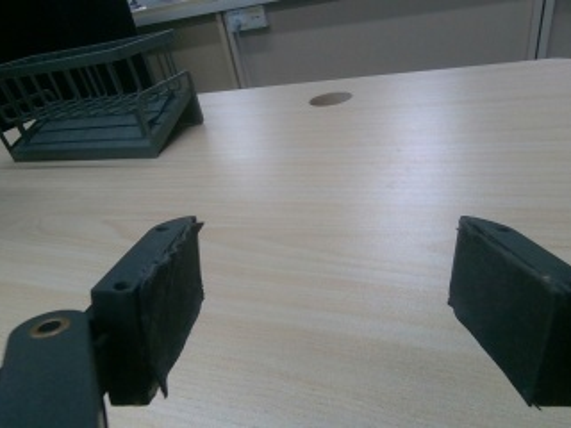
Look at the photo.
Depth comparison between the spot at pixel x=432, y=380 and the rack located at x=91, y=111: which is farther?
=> Probably the rack located at x=91, y=111.
